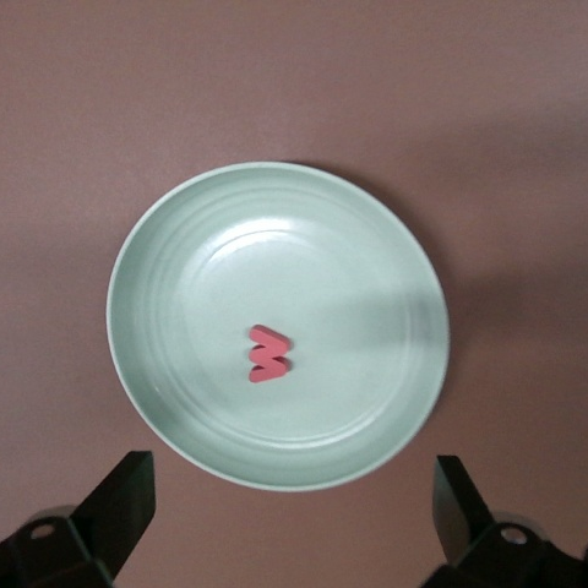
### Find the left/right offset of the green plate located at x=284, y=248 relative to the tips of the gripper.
It comes to 13 mm left.

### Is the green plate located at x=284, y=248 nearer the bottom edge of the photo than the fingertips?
No.

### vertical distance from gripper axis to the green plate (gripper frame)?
Move 82 mm up.

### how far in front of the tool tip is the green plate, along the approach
About 122 mm.

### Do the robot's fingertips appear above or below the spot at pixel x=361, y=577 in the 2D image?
In the 2D image, the robot's fingertips are above the spot at pixel x=361, y=577.

